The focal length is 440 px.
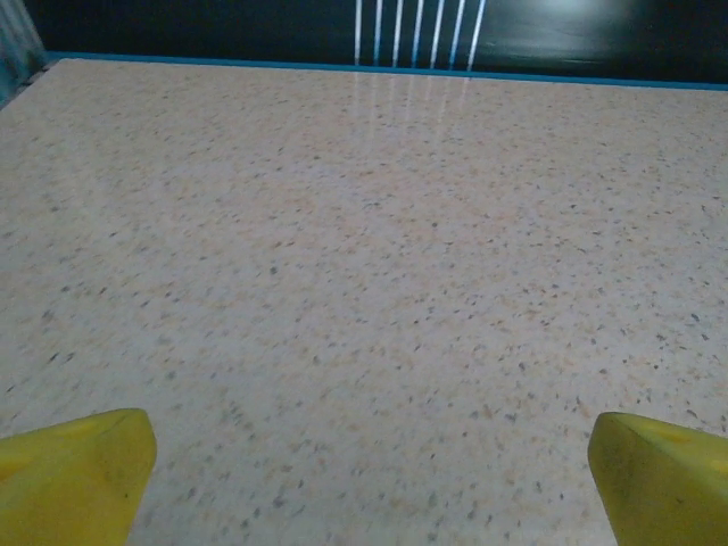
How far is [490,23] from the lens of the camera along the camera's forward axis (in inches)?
15.91

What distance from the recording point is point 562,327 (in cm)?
21.0

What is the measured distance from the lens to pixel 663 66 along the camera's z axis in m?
0.434

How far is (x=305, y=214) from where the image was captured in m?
0.257

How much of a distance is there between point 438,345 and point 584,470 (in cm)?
7.3

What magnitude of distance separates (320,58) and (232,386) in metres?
0.354

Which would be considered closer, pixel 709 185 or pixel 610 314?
pixel 610 314

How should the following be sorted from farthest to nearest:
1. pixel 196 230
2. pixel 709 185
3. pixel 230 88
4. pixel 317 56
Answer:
1. pixel 317 56
2. pixel 230 88
3. pixel 709 185
4. pixel 196 230

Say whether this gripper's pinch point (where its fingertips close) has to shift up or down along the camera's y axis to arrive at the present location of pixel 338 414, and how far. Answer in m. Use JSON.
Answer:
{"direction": "down", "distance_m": 0.022}

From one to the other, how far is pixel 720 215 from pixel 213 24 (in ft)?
1.419

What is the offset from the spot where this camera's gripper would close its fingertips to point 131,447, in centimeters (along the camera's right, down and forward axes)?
(-4.7, 0.0, -0.7)

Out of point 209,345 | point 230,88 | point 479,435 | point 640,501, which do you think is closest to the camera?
point 640,501

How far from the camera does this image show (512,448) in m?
0.168

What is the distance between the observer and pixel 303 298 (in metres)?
0.214

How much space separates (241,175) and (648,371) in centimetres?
24.4

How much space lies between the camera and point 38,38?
0.411 metres

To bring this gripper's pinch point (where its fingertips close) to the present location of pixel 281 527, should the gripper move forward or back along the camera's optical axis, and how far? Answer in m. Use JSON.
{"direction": "forward", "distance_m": 0.054}

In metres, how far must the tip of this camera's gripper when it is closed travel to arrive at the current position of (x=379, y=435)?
0.082

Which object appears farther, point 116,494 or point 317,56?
point 317,56

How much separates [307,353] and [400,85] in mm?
275

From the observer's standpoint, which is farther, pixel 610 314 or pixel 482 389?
pixel 610 314

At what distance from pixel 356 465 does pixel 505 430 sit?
0.198 ft

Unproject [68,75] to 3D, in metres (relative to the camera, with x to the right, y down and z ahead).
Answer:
(-0.247, -0.164, 0.366)

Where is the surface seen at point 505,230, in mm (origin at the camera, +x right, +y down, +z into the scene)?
(82, -24, 256)

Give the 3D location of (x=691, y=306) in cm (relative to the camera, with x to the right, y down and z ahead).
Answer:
(16.6, 1.7, 22.2)

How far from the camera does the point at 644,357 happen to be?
0.200 meters

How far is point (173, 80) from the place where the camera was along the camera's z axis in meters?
0.368
